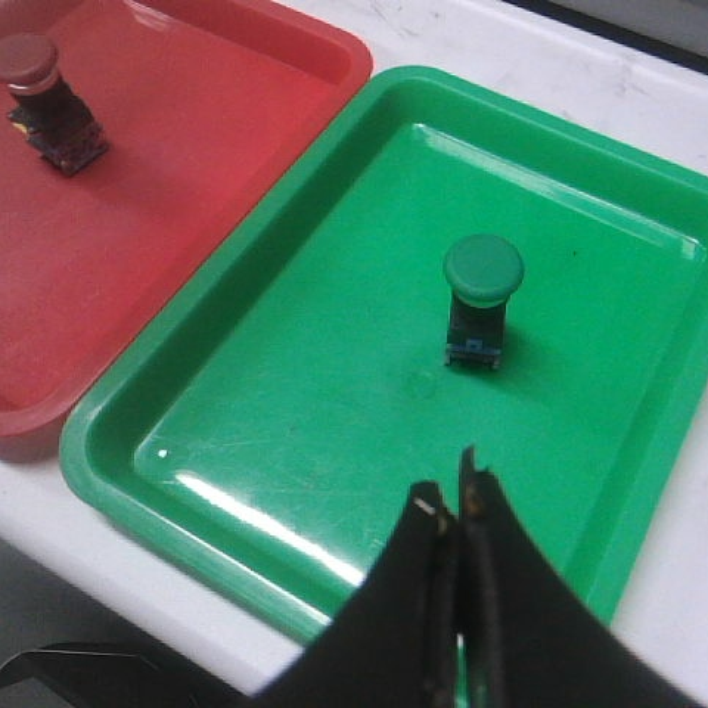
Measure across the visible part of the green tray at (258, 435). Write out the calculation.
Actual size ≈ 26.0 cm
Endpoints: (188, 281), (667, 474)
Size in pixels = √((667 - 188)² + (474 - 281)²) = 516 px
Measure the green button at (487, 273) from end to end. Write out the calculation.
Actual size ≈ 3.7 cm
Endpoints: (456, 242), (509, 295)
Size in pixels = √((509 - 456)² + (295 - 242)²) = 75 px
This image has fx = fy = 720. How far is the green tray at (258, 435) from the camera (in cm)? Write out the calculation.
Distance = focal length · actual size / size in pixels = 720 · 26.0 / 516 = 36.3 cm
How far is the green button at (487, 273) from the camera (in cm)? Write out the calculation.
Distance = focal length · actual size / size in pixels = 720 · 3.7 / 75 = 35.5 cm
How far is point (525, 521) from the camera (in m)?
0.35
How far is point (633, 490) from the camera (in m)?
0.34
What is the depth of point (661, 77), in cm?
52.5
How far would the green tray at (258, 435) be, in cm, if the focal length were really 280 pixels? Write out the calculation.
Distance = focal length · actual size / size in pixels = 280 · 26.0 / 516 = 14.1 cm
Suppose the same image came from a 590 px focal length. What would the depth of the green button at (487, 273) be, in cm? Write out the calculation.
Distance = focal length · actual size / size in pixels = 590 · 3.7 / 75 = 29.1 cm
